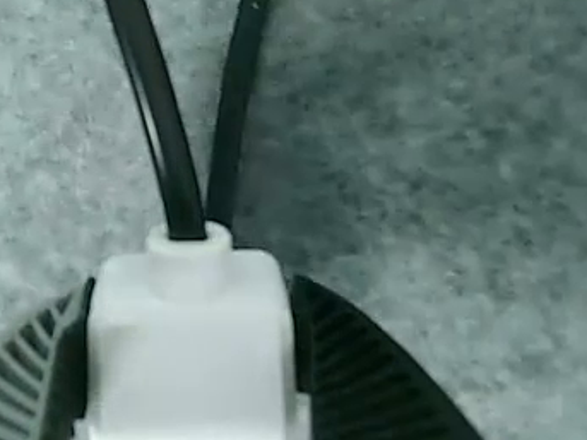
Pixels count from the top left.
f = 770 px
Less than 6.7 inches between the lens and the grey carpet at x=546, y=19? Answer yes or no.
yes
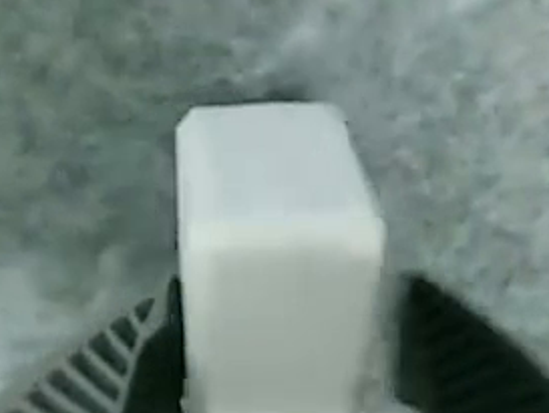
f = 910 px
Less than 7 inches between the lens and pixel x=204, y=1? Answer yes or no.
yes
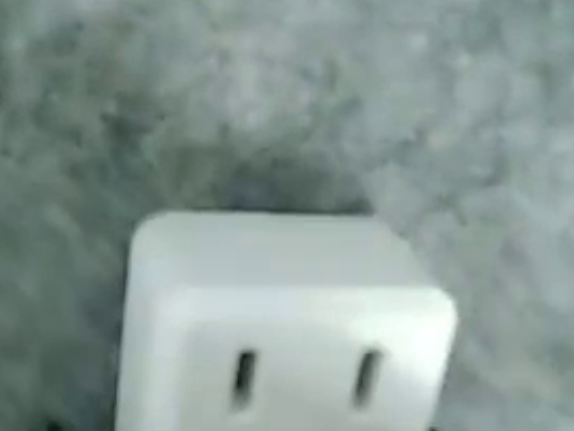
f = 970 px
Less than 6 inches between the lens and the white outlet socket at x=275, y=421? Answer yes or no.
yes
